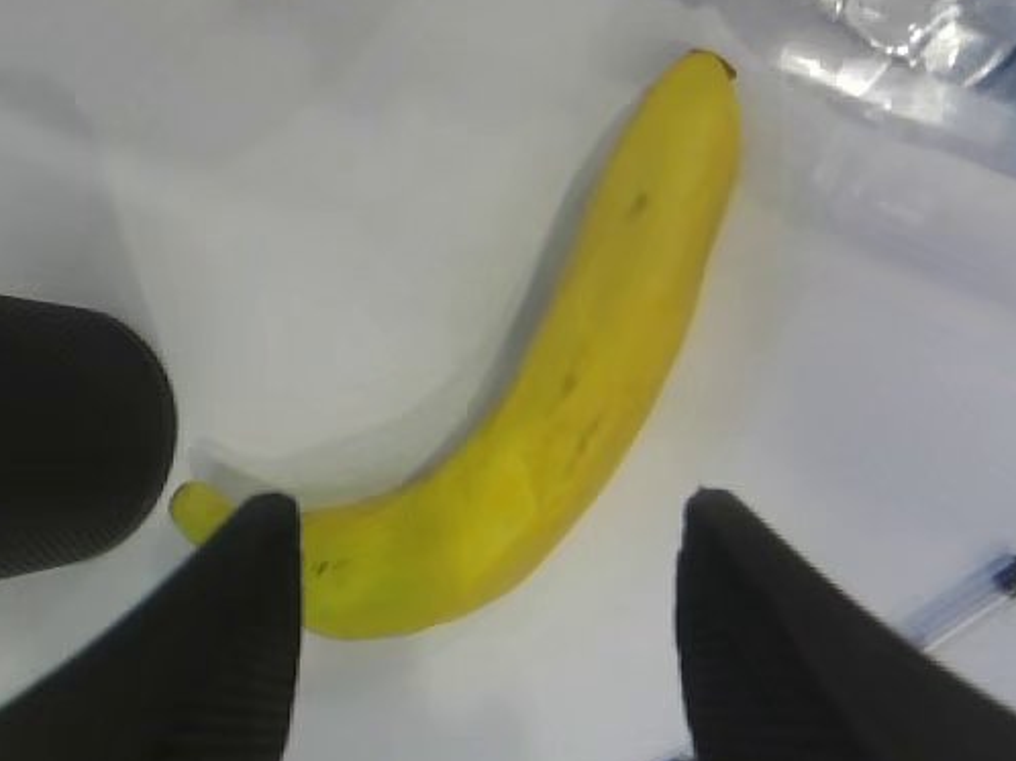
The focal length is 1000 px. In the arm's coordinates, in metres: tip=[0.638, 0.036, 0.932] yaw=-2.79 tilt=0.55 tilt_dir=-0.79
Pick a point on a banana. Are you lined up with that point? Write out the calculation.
Banana: pixel (600, 374)
Where the gripper would land: (625, 490)
Offset right in the picture: about -0.002 m
Offset up in the picture: about 0.030 m
Picture right, in the arm's axes = (cos(yaw), sin(yaw)) = (cos(-2.79), sin(-2.79)) = (-0.939, -0.344)
Picture up, in the arm's axes = (-sin(yaw), cos(yaw)) = (0.344, -0.939)
Move = offset right * picture right + offset up * picture up = -0.002 * (-0.939, -0.344) + 0.030 * (0.344, -0.939) = (0.012, -0.027) m
Target = tip + move = (0.638, 0.036) + (0.012, -0.027) = (0.650, 0.009) m
Length of the move = sqrt(0.012^2 + (-0.027)^2) = 0.030 m
Lined up (within 0.02 m)? 0.030 >= 0.02, so no
